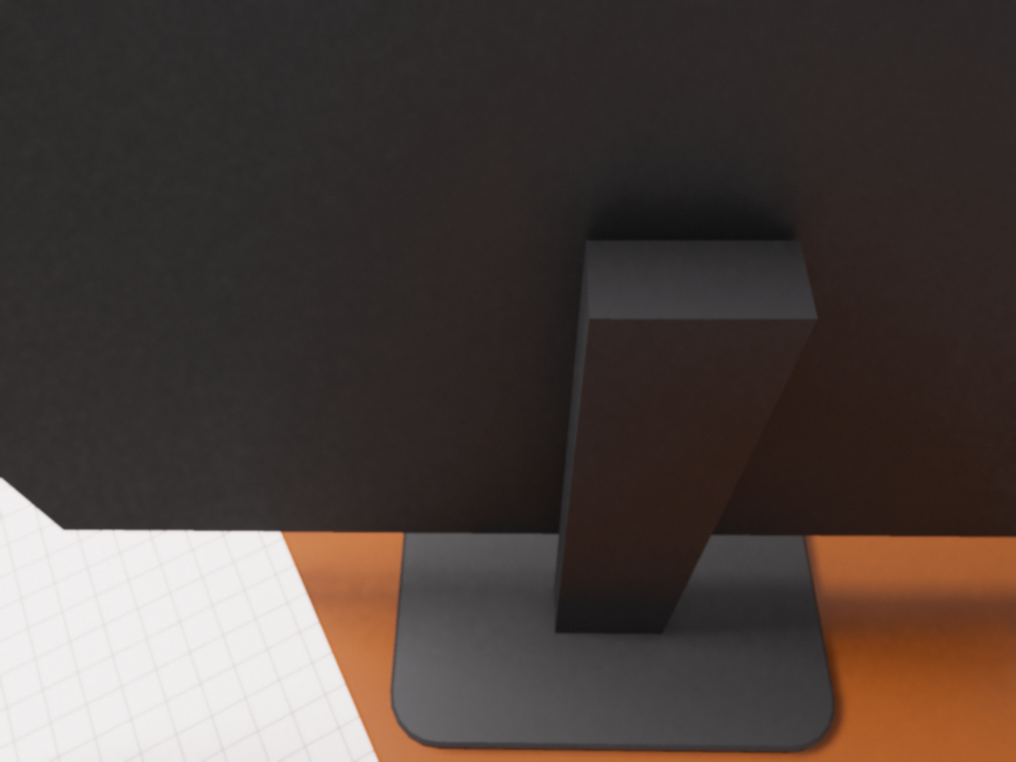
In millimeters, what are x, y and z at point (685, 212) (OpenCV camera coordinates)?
(44, -42, 211)

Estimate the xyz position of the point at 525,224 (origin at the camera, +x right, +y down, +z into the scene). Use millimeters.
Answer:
(4, -40, 215)

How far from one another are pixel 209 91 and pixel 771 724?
0.374m

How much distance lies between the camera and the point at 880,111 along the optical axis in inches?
7.23

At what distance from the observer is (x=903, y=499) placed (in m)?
0.352

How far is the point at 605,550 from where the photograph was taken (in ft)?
1.094

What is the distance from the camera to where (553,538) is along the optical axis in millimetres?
460

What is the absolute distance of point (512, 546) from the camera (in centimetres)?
45.8

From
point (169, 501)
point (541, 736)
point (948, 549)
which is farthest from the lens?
point (948, 549)

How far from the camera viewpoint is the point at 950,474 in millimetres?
332

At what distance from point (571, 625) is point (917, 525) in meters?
0.167

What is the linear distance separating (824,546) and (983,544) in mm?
88

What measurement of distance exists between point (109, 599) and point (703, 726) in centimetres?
106.2

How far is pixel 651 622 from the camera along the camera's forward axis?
1.360 ft

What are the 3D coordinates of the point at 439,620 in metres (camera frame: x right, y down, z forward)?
(-0.036, 0.124, 0.437)

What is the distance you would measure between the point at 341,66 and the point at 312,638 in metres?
1.120

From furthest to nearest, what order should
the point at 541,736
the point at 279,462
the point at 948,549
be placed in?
the point at 948,549, the point at 541,736, the point at 279,462

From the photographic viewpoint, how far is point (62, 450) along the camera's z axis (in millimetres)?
326

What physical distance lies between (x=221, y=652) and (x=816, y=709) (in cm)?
96.6

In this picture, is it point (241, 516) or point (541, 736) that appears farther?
point (541, 736)

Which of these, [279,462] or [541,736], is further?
[541,736]

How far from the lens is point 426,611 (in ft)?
1.442
